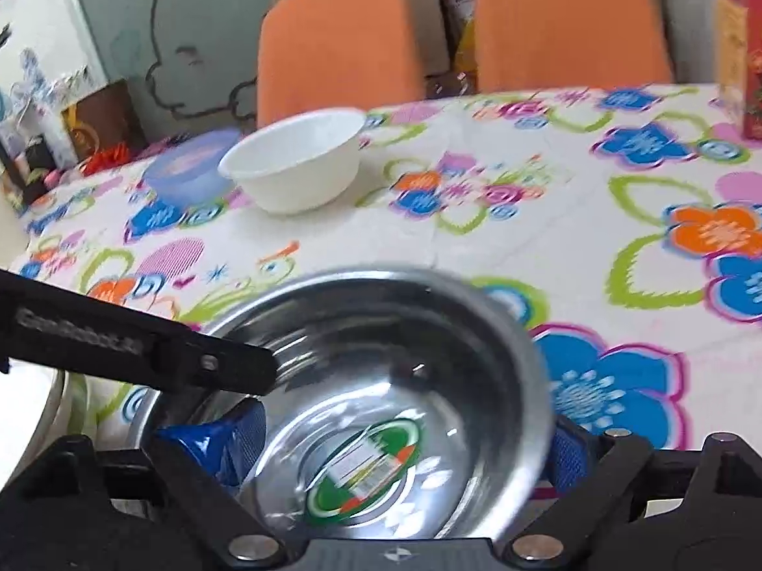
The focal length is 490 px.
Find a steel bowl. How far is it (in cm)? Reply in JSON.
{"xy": [405, 366], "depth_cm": 17.2}
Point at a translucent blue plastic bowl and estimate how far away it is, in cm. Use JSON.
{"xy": [184, 175], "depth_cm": 38.1}
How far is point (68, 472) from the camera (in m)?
0.072
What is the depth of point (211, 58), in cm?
147.6
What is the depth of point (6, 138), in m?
1.817
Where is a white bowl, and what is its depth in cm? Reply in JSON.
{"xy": [296, 173], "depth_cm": 31.7}
